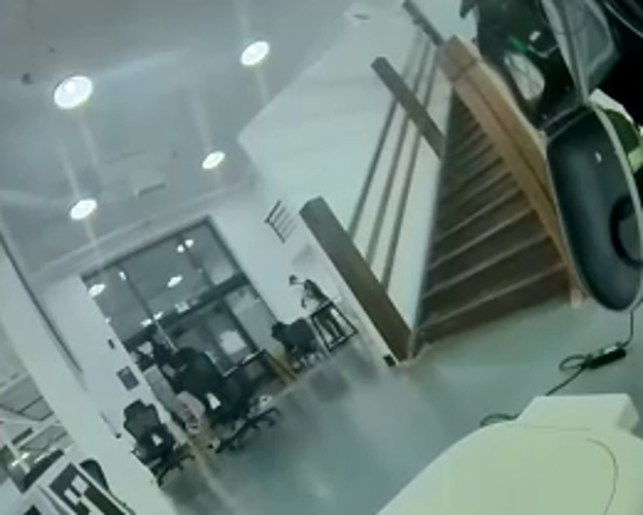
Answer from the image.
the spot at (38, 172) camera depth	494.4 cm.
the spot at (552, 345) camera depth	128.7 cm.
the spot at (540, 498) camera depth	17.7 cm.
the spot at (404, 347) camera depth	253.2 cm.
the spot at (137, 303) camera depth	629.8 cm.
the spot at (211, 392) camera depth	351.9 cm.
